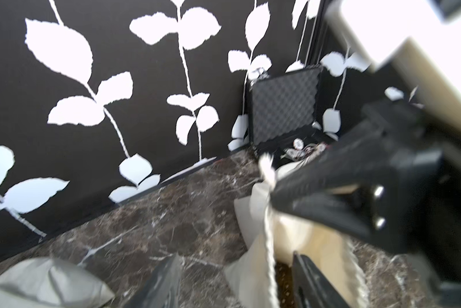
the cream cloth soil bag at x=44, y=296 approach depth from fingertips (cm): 11.0
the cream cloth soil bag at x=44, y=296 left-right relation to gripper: left
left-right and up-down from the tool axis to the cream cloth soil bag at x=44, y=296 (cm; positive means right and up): [-29.1, -22.8]
